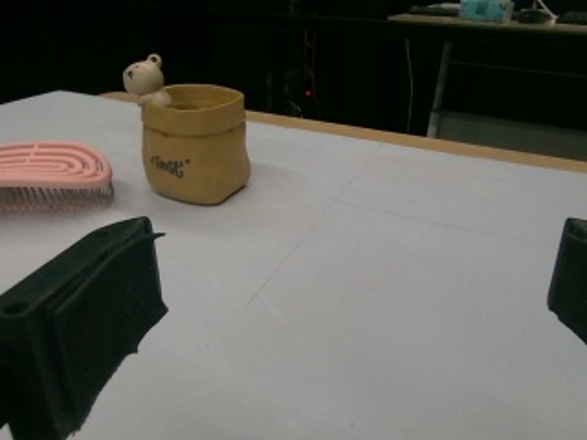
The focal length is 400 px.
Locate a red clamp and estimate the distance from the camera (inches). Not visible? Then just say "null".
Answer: null
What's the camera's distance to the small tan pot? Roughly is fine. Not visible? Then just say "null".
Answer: 11 in
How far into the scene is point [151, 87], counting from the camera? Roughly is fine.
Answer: 11 in
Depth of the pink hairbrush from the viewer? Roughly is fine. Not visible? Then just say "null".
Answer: 12 in
